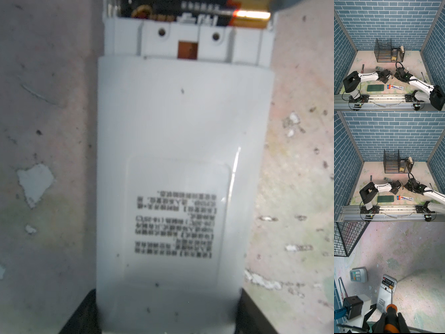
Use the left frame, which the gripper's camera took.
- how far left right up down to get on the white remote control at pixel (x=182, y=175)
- Just 7 millimeters right and 53 millimeters up.
